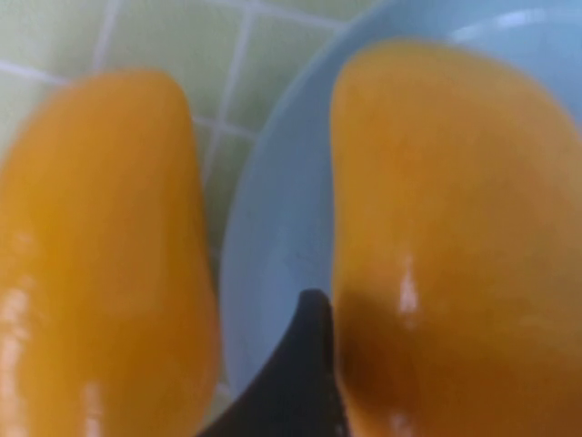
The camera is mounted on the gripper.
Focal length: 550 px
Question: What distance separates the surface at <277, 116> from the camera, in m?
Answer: 0.169 meters

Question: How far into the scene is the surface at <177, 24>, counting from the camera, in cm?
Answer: 18.3 centimeters

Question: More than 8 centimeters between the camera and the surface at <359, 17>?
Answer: yes

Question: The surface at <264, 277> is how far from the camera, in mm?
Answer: 169 millimeters

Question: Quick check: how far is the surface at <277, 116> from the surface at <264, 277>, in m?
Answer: 0.049 meters

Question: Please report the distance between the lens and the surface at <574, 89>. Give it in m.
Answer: 0.157 meters

